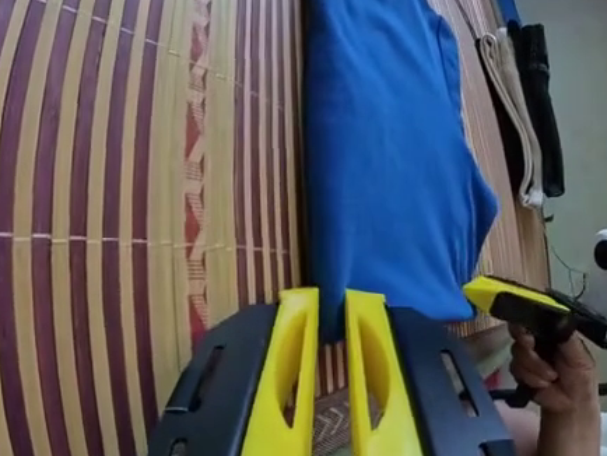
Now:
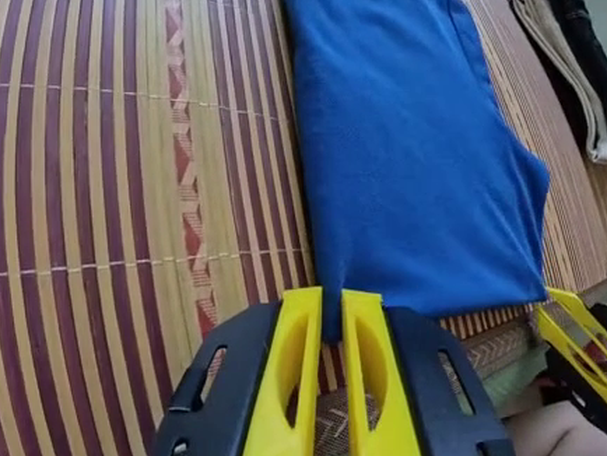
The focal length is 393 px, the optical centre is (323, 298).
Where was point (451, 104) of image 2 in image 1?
[431, 130]
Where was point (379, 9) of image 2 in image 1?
[386, 15]
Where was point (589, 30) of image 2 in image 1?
[545, 83]
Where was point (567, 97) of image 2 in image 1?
[510, 142]
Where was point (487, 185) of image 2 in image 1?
[449, 214]
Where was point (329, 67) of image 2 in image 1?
[344, 70]
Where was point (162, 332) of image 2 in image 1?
[151, 329]
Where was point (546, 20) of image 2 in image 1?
[507, 66]
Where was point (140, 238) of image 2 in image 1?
[139, 214]
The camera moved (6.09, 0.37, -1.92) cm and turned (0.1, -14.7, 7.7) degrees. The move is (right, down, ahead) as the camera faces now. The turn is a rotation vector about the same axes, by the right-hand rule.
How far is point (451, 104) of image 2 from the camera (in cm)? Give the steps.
Match in image 1: (431, 130)
Lens distortion: too large to triangulate
Depth by eye ≈ 41.9 cm
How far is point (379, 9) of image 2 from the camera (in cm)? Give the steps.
Match in image 1: (386, 15)
Lens distortion: too large to triangulate
Depth by eye ≈ 37.6 cm
